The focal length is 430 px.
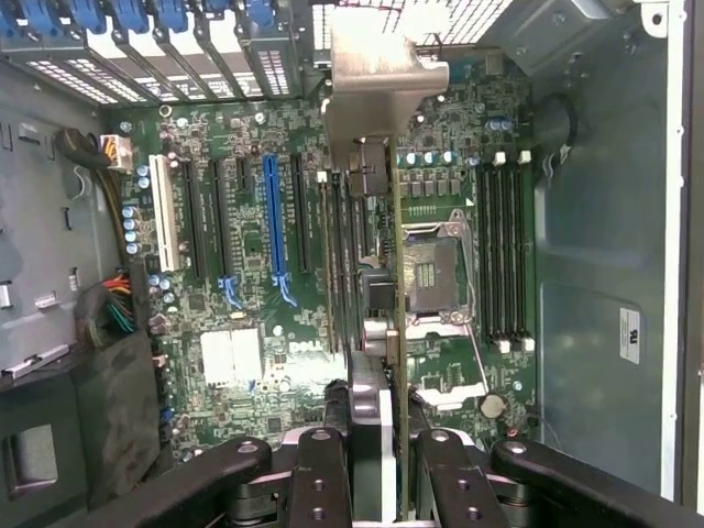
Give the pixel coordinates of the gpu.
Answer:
(376, 276)

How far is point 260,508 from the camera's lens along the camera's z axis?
0.301 feet

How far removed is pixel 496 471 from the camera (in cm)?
9.7

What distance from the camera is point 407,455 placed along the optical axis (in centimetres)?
11.3

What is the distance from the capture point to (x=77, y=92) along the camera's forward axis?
28.0 cm

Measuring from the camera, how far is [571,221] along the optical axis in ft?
0.979

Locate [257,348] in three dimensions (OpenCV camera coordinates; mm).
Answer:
(-73, 62, 341)

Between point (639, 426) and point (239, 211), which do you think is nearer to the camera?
point (639, 426)

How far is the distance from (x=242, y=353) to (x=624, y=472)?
10.47 inches

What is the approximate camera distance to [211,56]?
0.789ft

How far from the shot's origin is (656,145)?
0.206 m

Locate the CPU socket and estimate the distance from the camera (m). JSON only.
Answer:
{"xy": [435, 265], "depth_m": 0.345}

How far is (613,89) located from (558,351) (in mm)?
186

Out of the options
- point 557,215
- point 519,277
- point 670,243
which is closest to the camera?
point 670,243

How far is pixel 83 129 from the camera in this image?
29.5 cm

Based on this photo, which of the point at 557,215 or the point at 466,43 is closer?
the point at 466,43

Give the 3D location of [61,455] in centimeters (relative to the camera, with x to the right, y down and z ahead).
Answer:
(-14.8, 9.5, 21.8)

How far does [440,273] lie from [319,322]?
0.342ft

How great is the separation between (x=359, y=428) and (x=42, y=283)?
0.224m
